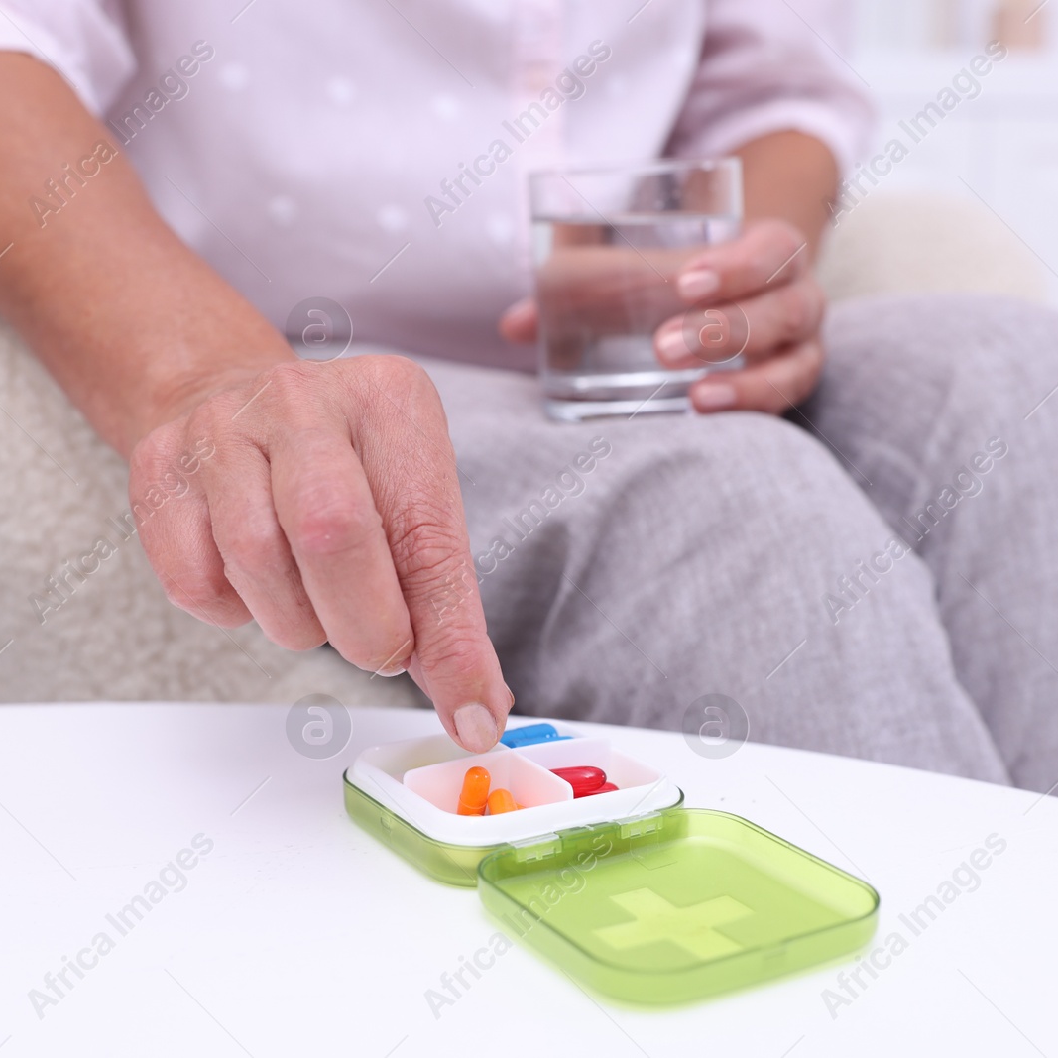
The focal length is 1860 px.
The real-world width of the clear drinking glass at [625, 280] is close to 0.081 meters.
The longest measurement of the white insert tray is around 0.075 meters.
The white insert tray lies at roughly 0.431 meters from the camera.
